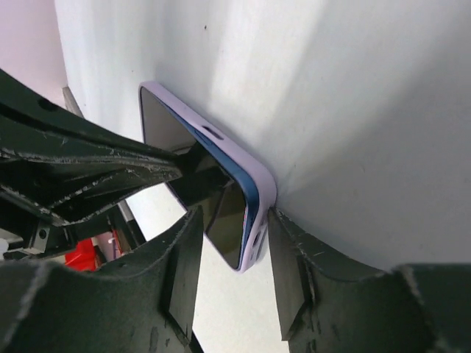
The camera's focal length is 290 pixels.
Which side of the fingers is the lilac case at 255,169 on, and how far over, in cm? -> 1.1 cm to the right.
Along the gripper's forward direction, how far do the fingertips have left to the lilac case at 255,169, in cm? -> 1.3 cm.
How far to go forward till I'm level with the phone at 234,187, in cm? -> 0.9 cm.
